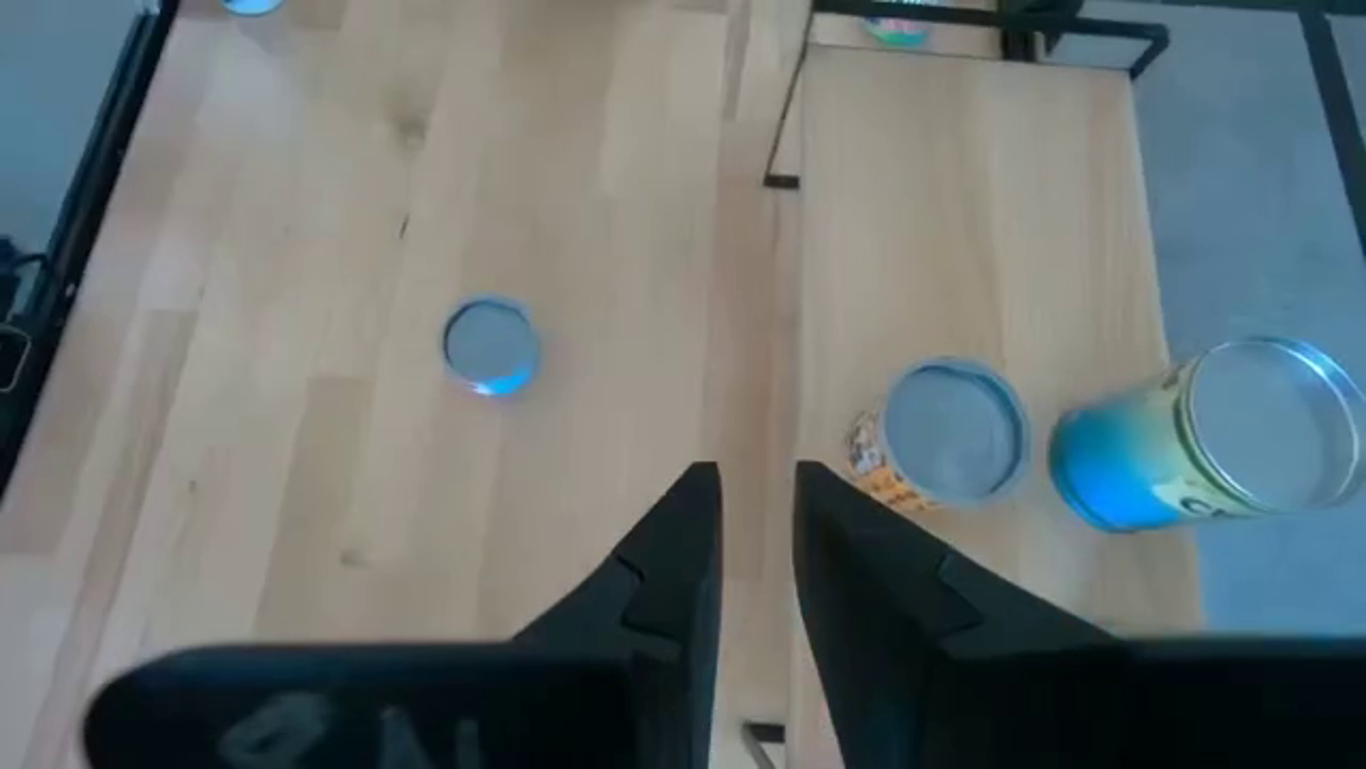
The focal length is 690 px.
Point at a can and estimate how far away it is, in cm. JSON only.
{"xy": [1226, 441], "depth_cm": 25.0}
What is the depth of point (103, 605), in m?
0.450
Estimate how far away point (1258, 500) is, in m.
0.244
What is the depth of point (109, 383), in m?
0.493
